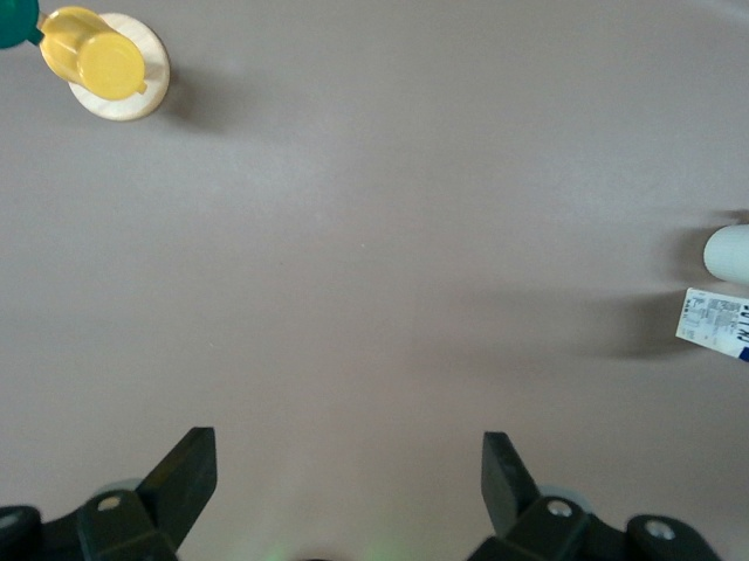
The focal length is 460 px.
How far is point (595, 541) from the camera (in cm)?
9.9
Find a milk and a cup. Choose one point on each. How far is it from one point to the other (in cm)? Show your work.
Milk: at (714, 321), depth: about 57.0 cm
Cup: at (728, 250), depth: about 57.8 cm
Gap across the image: about 9.4 cm
Depth gap = 57.8 - 57.0 = 0.8 cm
Distance = sqrt(gap across the image^2 + depth gap^2) = sqrt(9.4^2 + 0.8^2) = 9.4 cm
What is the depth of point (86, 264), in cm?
62.8
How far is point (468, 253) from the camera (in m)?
0.623
